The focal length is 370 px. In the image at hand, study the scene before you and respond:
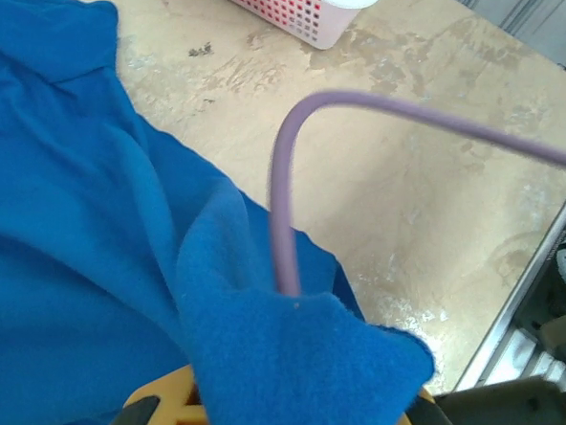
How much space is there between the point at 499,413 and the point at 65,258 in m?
0.32

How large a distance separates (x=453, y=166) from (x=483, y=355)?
20.0 centimetres

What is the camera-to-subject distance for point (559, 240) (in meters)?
0.40

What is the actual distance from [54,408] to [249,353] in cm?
28.0

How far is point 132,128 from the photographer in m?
0.38

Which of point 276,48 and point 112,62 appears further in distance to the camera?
point 276,48

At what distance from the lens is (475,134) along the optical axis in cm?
44.1

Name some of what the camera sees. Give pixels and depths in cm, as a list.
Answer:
- basket [299,10]: 40.5 cm
- t-shirt [84,225]: 33.0 cm

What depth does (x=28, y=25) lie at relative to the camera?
39.8 centimetres

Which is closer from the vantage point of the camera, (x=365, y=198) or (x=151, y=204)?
(x=151, y=204)

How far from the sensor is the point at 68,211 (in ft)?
1.10

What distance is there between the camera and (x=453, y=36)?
0.50 metres

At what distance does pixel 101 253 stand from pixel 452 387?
33.3 cm

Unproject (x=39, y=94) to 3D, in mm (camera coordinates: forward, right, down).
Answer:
(384, -258, -125)

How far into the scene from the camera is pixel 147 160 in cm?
35.8

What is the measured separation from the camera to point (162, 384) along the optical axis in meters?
0.07

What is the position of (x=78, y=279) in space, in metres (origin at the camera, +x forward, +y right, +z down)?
(0.310, -0.174, 0.057)

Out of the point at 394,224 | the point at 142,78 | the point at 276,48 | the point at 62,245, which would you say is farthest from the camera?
the point at 276,48
